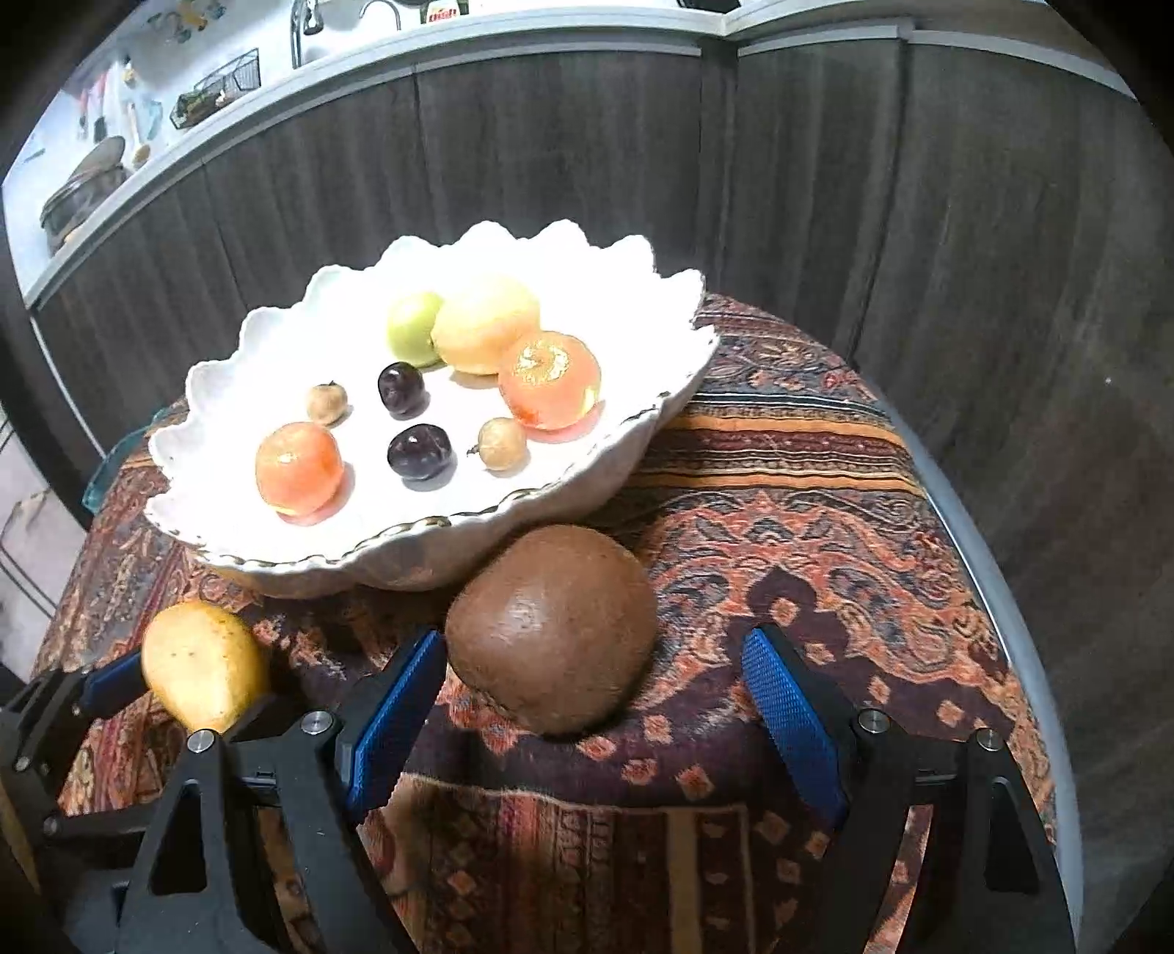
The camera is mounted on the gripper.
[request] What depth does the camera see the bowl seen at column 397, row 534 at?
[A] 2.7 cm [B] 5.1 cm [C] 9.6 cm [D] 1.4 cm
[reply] [C] 9.6 cm
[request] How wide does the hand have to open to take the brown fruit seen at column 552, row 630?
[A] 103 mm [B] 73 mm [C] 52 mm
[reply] [C] 52 mm
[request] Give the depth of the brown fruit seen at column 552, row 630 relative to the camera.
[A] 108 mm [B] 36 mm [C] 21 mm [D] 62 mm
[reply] [A] 108 mm
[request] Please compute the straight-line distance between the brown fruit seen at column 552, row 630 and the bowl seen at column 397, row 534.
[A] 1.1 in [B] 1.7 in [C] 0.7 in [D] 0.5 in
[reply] [B] 1.7 in
